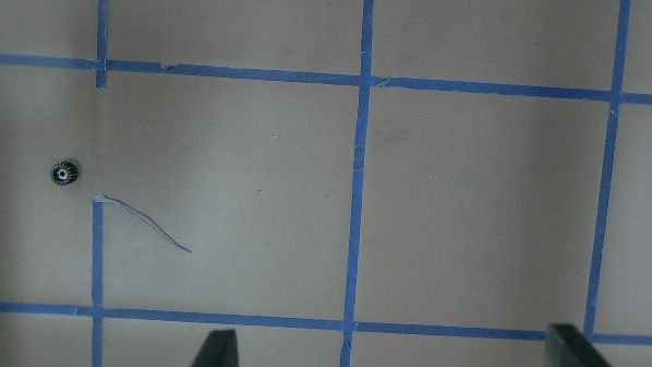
**Question:** How far are the tips of the gripper jaws from the small black bearing gear (cm)? Reply in plain English.
**Answer:** Close to 42.6 centimetres.

